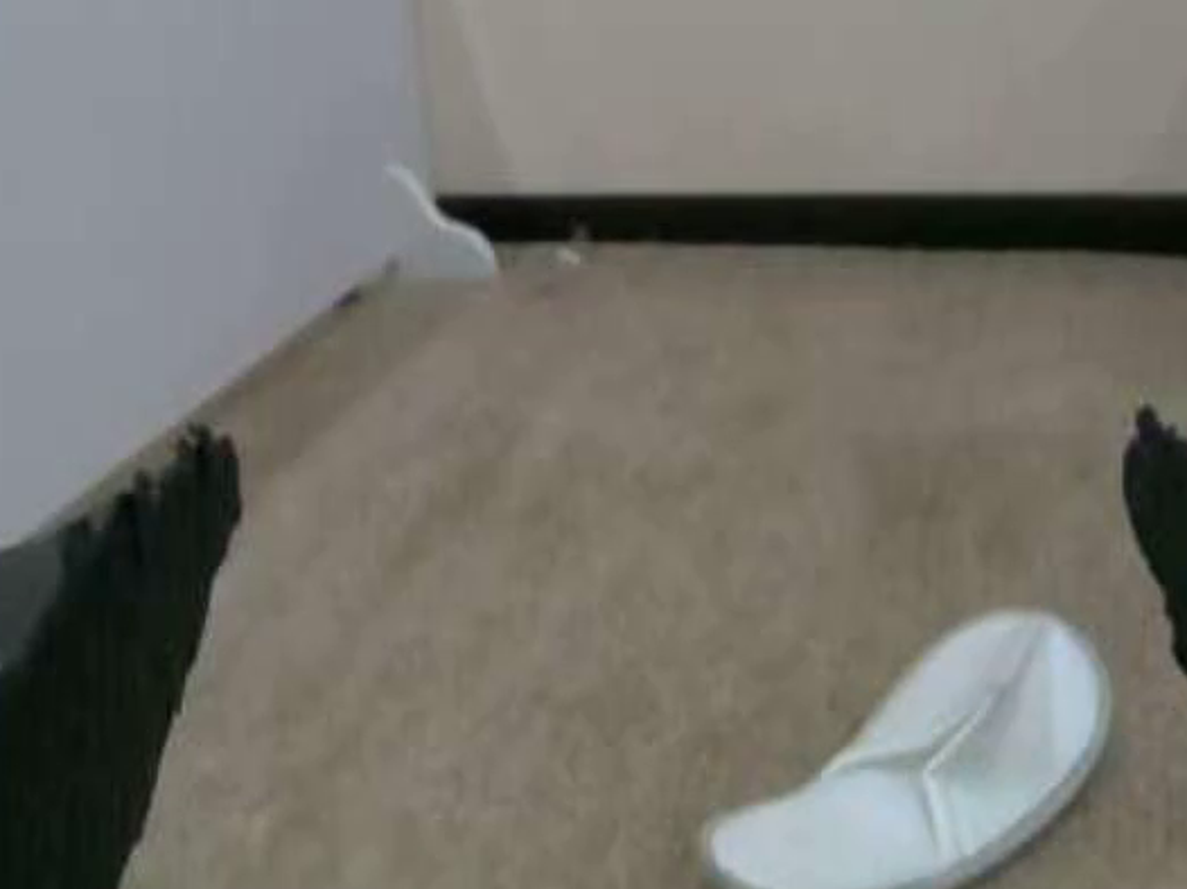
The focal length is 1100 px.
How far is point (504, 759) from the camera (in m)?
0.659
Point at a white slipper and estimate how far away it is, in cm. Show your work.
Location: (978, 750)
Edges: (869, 720), (988, 870)
Size in pixels = √((988 - 869)² + (870 - 720)²) = 191 px
Actual size ≈ 9.5 cm
Distance from the camera = focal length × actual size / size in pixels = 1100 × 9.5 / 191 = 54.7 cm
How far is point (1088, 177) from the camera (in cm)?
117.3
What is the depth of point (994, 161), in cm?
120.5
